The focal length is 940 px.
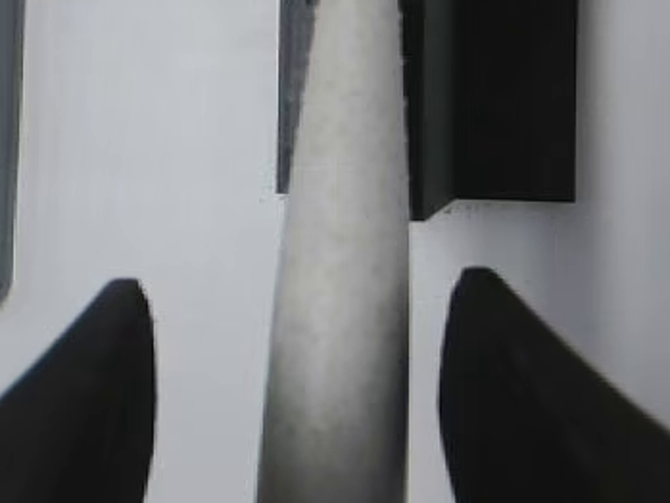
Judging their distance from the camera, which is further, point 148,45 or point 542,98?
point 148,45

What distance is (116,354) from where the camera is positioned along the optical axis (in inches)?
3.88

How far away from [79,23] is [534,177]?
13.6 cm

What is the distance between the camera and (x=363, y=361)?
4.58 inches

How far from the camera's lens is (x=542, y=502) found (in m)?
0.08

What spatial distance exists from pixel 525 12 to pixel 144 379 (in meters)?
0.16

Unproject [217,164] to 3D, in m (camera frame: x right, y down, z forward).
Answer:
(-0.033, -0.025, 0.263)

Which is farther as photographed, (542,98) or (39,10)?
(39,10)

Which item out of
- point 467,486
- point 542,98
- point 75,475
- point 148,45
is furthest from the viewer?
point 148,45

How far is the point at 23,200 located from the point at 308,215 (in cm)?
17.9

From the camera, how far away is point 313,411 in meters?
0.12

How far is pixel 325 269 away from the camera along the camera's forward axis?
116mm

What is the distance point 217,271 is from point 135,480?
0.16 m

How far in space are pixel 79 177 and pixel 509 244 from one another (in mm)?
123

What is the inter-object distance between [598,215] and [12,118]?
0.17 meters

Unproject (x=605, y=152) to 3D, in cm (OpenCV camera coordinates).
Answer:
(7.0, -2.6, 24.5)

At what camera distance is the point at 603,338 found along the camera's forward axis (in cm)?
25.1

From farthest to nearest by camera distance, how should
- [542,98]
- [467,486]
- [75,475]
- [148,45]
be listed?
[148,45], [542,98], [467,486], [75,475]

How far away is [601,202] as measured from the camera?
24.7 centimetres

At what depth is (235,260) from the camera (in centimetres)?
26.5

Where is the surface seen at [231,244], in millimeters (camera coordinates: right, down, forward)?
(-29, -2, 265)

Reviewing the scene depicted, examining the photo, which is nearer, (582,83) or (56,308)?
(582,83)

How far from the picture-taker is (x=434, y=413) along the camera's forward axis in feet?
0.85
